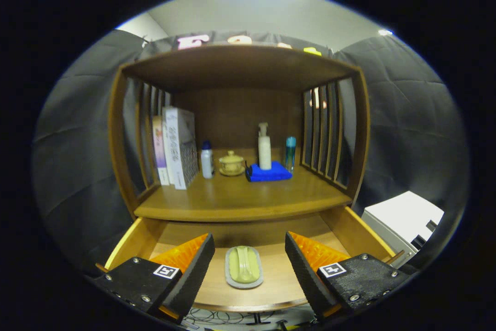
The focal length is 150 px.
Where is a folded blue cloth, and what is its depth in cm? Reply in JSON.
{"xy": [269, 173], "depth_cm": 45.8}
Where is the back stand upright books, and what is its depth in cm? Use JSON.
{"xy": [177, 147], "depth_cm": 34.3}
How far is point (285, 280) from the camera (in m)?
0.213
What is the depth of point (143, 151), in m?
0.317
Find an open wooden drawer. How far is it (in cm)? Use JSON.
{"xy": [356, 232], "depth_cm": 24.3}
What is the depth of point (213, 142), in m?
0.543
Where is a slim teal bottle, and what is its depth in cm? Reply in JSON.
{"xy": [290, 153], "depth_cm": 49.3}
